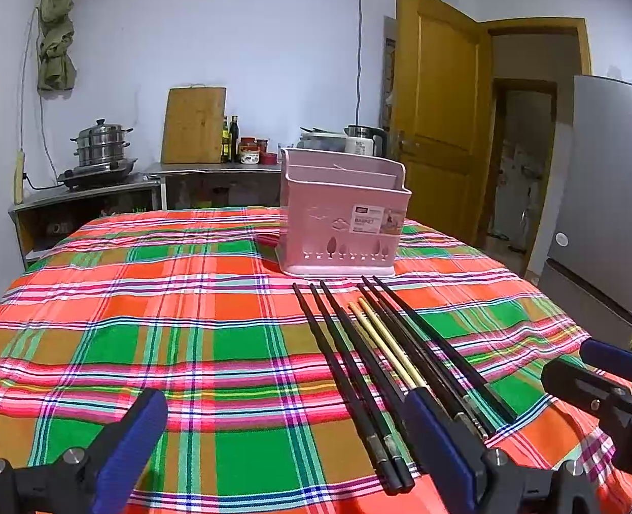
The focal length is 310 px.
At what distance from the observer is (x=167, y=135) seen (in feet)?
4.766

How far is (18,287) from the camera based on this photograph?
250 mm

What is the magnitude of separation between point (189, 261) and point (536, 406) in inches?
15.00

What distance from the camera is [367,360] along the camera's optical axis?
0.742 feet

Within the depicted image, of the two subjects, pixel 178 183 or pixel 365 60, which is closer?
pixel 178 183

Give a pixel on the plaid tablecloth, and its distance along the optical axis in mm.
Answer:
[187, 340], 225 mm

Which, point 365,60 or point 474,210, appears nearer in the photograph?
point 365,60

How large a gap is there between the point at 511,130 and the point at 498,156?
486 mm

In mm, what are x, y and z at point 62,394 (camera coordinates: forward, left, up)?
(141, 168, -86)

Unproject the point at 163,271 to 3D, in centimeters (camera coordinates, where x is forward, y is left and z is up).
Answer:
(32.5, 17.3, -1.3)

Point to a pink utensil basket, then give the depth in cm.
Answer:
[342, 213], 34.4 cm

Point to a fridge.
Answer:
(613, 198)

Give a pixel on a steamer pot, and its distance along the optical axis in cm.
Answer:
(102, 145), 109.6 cm

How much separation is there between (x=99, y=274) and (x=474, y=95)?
7.101ft

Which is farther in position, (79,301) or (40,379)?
(79,301)

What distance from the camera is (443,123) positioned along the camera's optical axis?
1.644 m

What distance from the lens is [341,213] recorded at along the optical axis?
343 millimetres

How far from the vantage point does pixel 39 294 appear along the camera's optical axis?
24.7 centimetres

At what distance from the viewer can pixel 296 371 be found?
211 mm

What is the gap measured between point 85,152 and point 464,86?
2.112 m

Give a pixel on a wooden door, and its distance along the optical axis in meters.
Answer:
[435, 106], 1.583 meters

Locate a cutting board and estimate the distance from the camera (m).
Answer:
(193, 126), 1.469 m

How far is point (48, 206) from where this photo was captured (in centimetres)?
106.3
